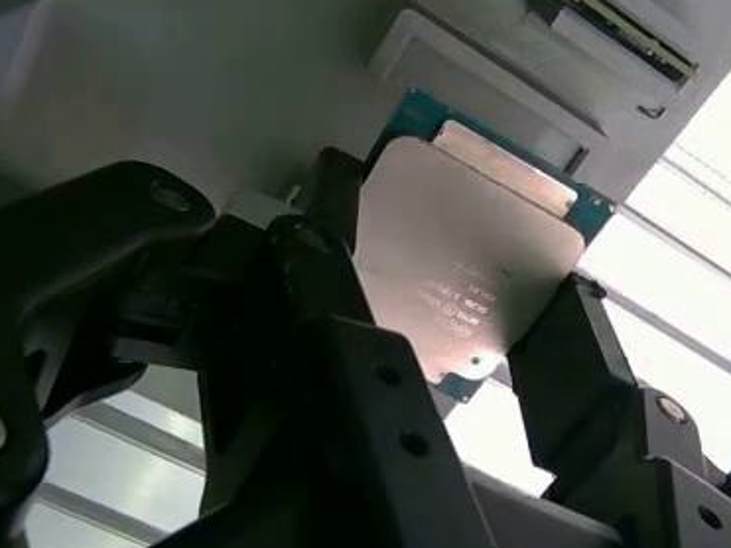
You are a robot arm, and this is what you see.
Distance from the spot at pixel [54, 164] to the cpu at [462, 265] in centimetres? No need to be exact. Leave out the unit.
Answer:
11
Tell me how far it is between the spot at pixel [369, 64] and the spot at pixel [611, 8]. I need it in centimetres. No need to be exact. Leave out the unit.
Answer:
5
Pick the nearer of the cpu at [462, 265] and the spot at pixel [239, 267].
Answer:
spot at pixel [239, 267]
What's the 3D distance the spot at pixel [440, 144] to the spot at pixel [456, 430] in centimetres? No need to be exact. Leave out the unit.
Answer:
13
